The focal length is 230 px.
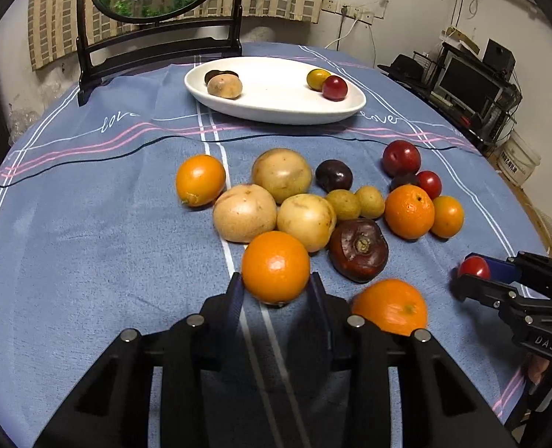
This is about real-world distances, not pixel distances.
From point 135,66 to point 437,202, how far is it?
0.57 m

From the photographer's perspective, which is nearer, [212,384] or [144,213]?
[212,384]

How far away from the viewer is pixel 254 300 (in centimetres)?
12.5

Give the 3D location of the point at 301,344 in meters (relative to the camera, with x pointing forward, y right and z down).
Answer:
(0.112, 0.014, 0.066)

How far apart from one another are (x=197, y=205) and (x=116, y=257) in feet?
0.23

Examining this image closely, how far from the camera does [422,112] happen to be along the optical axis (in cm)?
35.2

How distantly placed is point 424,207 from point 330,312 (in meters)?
0.12

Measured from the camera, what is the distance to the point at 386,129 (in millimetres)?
274

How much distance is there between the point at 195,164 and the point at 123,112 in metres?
0.19

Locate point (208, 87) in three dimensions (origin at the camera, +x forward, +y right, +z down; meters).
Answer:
(0.240, -0.085, -0.173)

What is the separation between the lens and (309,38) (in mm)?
884

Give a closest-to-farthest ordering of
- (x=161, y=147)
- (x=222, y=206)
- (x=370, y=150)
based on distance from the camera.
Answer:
(x=222, y=206) < (x=161, y=147) < (x=370, y=150)

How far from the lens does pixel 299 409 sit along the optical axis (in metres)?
0.09

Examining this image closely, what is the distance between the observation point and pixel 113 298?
4.24 inches

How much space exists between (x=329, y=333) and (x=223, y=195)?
0.10 m

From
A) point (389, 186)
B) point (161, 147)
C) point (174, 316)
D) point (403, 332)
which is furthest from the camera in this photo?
point (389, 186)

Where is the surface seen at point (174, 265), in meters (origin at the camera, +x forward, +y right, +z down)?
(0.129, -0.063, 0.026)

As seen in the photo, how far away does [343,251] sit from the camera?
13.4 centimetres

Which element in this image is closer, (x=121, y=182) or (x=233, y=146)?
(x=121, y=182)

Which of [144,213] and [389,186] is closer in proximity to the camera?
[144,213]

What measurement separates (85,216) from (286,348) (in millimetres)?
178

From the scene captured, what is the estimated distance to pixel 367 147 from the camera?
0.773 feet

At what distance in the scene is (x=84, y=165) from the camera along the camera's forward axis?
6.56 inches
